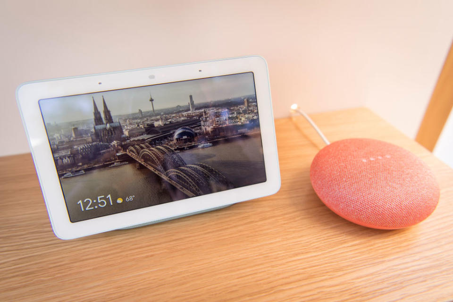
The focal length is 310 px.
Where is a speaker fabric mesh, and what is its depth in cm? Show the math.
Position in the image: (374, 183)
Endpoints: (311, 166), (437, 201)
Span in the image = sqrt((437 - 311)^2 + (201 - 166)^2) = 131 px
Physical span: about 9.3 cm
Distance from the camera = focal length * physical span / span in the image = 310 * 9.3 / 131 = 22.0 cm
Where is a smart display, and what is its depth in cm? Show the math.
Position in the image: (151, 143)
Endpoints: (34, 160), (272, 126)
Span in the image = sqrt((272 - 34)^2 + (160 - 126)^2) = 240 px
Physical span: about 17.5 cm
Distance from the camera = focal length * physical span / span in the image = 310 * 17.5 / 240 = 22.6 cm
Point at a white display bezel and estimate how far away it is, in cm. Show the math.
Position in the image: (127, 82)
Endpoints: (33, 155), (272, 123)
Span in the image = sqrt((272 - 33)^2 + (155 - 123)^2) = 241 px
Physical span: about 17.5 cm
Distance from the camera = focal length * physical span / span in the image = 310 * 17.5 / 241 = 22.5 cm
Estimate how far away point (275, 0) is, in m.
0.300
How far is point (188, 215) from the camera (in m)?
0.239
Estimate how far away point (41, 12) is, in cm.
26.7
